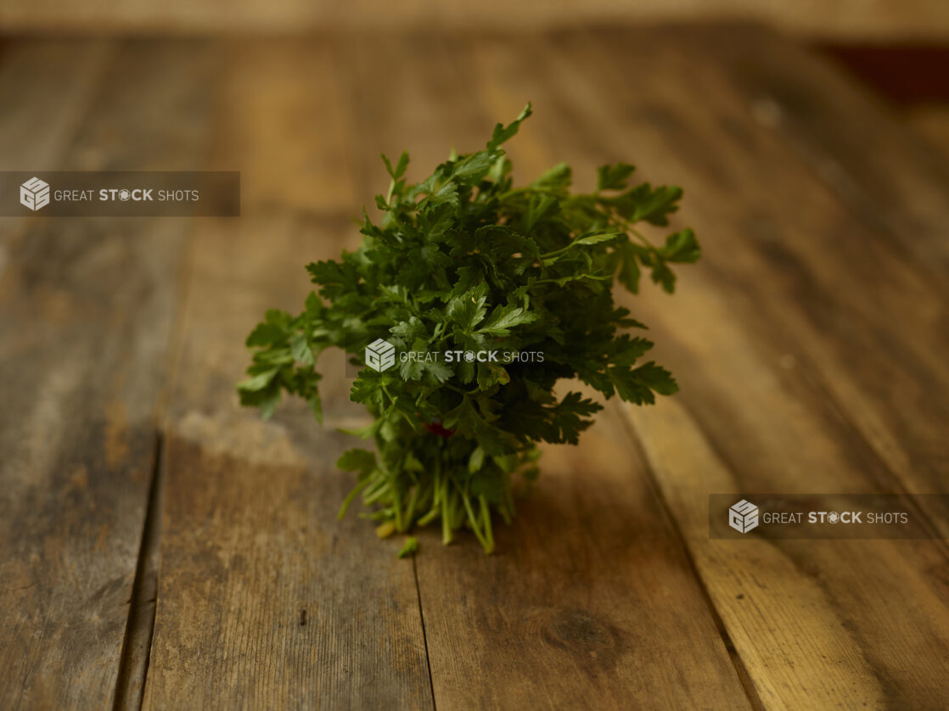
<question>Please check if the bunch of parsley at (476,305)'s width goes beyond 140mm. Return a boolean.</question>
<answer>true</answer>
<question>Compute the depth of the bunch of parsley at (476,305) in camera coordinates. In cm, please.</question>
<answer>62.7</answer>
